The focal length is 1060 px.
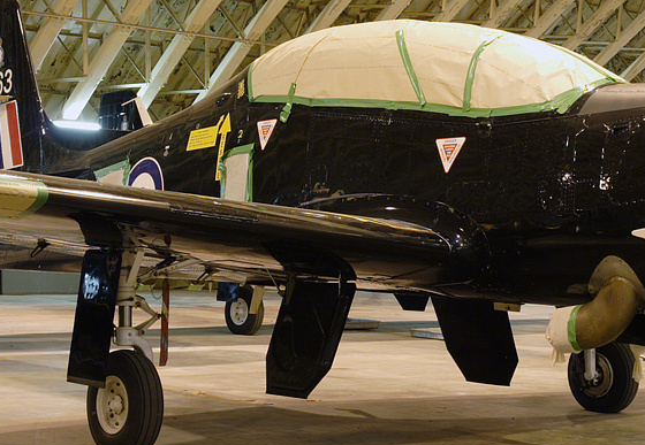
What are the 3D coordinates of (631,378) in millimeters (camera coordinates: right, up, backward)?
(2084, -1059, -6987)

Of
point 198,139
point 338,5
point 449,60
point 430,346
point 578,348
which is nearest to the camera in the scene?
point 578,348

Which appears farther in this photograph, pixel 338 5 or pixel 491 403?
pixel 338 5

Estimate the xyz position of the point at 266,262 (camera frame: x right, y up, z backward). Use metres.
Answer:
(-0.30, -0.22, -5.85)

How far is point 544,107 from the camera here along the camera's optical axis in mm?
5719

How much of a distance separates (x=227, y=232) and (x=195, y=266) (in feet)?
5.21

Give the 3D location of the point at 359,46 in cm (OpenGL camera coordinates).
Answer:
(23, 109, -650)

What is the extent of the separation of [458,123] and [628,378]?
90.8 inches

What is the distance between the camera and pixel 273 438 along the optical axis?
235 inches

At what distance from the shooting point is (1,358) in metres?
9.83

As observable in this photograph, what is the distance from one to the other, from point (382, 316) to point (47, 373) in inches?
377

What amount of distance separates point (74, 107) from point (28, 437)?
52.2 feet

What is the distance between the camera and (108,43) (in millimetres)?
20115

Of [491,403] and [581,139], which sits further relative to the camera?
[491,403]

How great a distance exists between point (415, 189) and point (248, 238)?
4.00 ft

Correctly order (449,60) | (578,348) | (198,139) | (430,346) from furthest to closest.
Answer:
1. (430,346)
2. (198,139)
3. (449,60)
4. (578,348)

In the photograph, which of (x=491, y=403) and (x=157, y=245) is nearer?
(x=157, y=245)

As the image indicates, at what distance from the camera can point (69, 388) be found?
7916mm

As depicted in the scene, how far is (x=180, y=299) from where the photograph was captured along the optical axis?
2228cm

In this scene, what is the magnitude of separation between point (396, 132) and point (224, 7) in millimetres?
18493

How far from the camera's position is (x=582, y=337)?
16.4 feet

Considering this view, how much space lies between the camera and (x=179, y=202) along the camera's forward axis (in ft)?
16.8

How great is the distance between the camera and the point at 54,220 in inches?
205
